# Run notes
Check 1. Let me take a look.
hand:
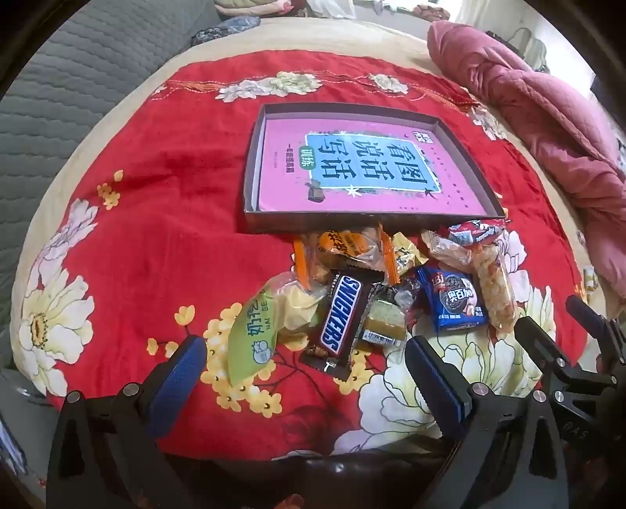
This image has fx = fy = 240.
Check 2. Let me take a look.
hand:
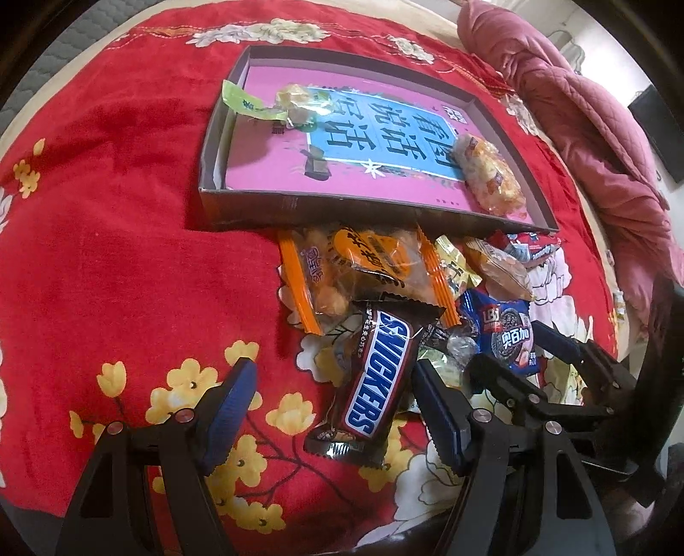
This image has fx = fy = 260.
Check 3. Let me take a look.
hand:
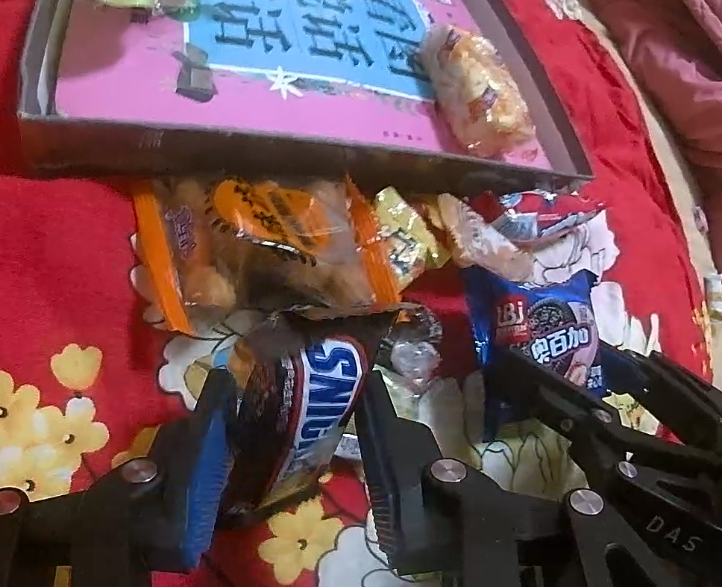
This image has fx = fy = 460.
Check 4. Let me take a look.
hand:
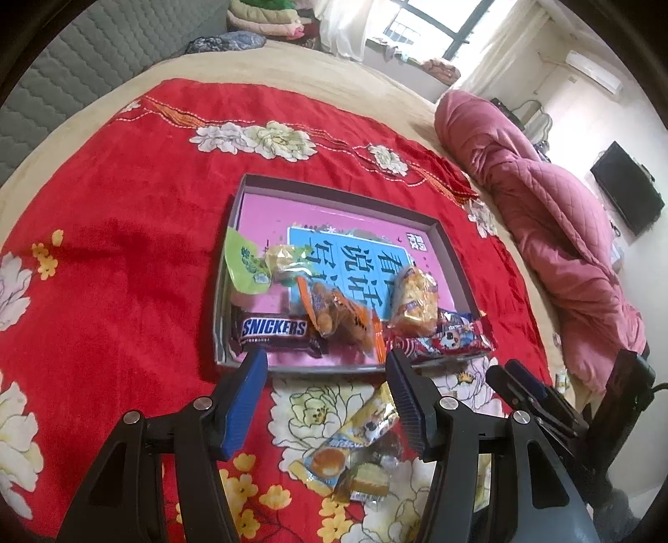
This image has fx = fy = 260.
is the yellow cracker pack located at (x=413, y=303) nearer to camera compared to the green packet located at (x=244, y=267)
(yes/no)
no
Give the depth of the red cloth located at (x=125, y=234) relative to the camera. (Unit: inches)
7.5
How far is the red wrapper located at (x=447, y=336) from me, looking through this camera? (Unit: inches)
8.9
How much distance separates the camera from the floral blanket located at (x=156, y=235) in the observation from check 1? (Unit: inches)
8.3
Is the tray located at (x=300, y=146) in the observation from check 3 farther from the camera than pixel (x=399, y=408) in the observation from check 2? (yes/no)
yes
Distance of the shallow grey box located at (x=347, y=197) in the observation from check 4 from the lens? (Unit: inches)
12.9
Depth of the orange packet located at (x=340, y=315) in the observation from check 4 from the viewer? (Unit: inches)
8.0
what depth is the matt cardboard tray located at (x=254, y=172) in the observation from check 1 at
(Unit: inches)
9.6
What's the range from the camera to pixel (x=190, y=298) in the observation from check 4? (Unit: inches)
8.0
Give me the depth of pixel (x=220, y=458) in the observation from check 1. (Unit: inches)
5.3
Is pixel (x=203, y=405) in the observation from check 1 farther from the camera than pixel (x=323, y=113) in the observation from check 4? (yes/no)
no
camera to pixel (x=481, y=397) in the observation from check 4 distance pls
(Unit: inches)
10.3
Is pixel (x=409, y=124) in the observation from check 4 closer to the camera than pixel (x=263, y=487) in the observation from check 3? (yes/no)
no
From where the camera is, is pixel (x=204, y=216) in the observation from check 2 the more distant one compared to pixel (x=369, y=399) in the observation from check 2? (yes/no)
yes
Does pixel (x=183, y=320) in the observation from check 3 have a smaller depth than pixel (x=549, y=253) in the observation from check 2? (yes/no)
yes
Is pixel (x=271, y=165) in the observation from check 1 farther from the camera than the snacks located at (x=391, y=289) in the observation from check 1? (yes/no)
yes
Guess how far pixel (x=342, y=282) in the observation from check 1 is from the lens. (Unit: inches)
6.8
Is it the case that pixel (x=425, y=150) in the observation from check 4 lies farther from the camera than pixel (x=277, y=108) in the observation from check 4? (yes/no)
yes
